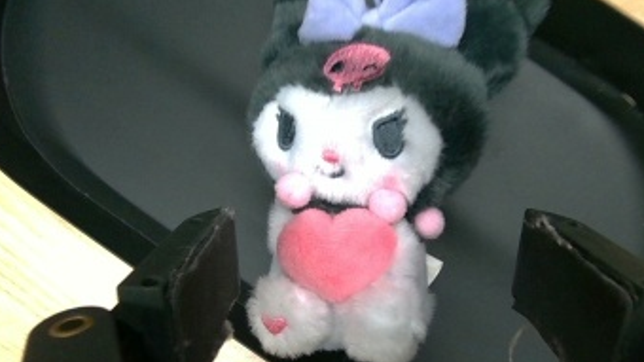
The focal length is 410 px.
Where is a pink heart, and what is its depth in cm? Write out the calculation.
Pixel: (336, 251)
Edge pixels: (290, 221), (380, 274)
Span in pixels = sqrt((380 - 290)^2 + (274 - 221)^2) = 104 px
Actual span ≈ 2.8 cm
Depth = focal length * actual span / span in pixels = 410 * 2.8 / 104 = 11.0 cm
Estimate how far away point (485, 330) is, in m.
0.156
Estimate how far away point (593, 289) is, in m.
0.074
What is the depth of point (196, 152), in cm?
16.4
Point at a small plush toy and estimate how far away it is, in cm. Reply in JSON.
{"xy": [389, 63], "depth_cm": 11.4}
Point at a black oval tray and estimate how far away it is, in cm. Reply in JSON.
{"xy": [99, 82], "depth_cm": 16.7}
